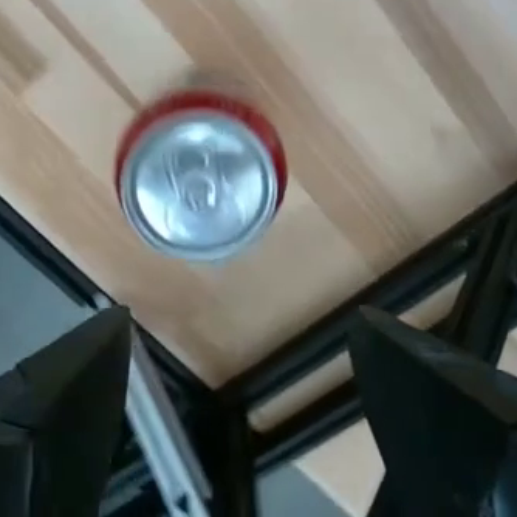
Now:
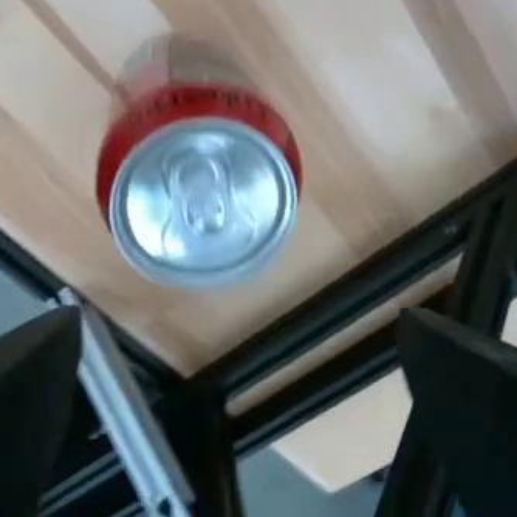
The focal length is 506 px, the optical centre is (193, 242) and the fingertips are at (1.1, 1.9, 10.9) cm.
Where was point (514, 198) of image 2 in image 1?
out of view
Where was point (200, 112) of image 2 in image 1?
[190, 105]
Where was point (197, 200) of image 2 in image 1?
[193, 184]
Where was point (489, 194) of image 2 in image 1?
[497, 209]
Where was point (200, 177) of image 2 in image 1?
[194, 163]
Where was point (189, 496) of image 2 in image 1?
[207, 494]
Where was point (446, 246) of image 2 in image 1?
[458, 261]
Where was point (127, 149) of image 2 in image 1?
[133, 141]
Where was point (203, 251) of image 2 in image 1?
[200, 229]
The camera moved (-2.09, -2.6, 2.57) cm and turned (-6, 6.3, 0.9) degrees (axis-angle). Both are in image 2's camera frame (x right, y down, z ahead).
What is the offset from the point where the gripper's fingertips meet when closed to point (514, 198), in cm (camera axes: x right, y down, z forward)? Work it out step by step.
Same point in image 1: out of view, so can't triangulate
Estimated depth ≈ 26.5 cm
Right of the camera ≈ 17.0 cm
Down from the camera ≈ -2.3 cm
Offset = (right, down, depth) - fingertips = (17.0, -2.3, 26.5) - (1.1, 1.9, 10.9) = (15.9, -4.2, 15.6) cm
If I closed now, would that point be between the fingertips? no
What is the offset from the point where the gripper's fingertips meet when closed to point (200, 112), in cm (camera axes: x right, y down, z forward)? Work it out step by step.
Same point in image 1: (190, 105)
Lens distortion: small
Without the rotation = (190, 105) rotated by (6, -6.3, -0.9) degrees = (130, 46)
Disparity in x = 130 - 200 = -70 px
Pixels from centre = 130 - 193 = -63 px
Depth = (focal length × move right - pixels from centre × move ahead) / disparity = (506 × (-2.09) - (-63) × 2.57) / (-70) = (-1057.54 - (-161.91)) / (-70) = -895.63 / (-70) = 12.8 cm
Right of the camera = (x - centre x) × depth / focal length = (200 - 193) × 12.8 / 506 = 0.2 cm
Down from the camera = (y - centre y) × depth / focal length = (112 - 242) × 12.8 / 506 = -3.3 cm
Offset = (right, down, depth) - fingertips = (0.2, -3.3, 12.8) - (1.1, 1.9, 10.9) = (-0.9, -5.2, 1.9) cm
If I closed now, would that point be between the fingertips? no
